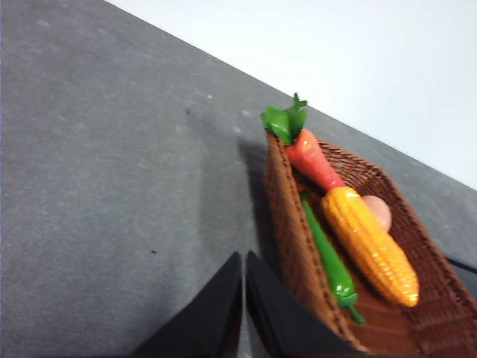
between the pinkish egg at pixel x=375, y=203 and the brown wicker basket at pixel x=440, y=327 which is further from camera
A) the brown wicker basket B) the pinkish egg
B
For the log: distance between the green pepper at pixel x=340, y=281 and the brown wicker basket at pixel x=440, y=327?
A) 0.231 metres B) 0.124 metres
B
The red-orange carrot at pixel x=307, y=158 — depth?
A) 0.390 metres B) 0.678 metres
A
